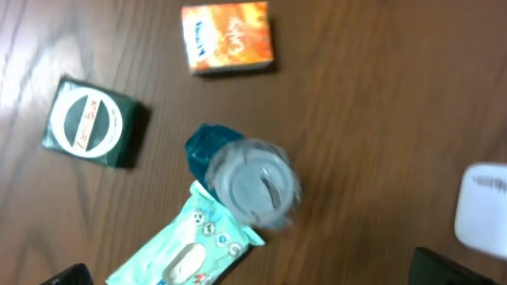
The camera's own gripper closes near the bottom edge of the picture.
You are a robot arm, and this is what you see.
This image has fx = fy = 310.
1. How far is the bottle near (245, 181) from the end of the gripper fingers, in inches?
1.8 inches
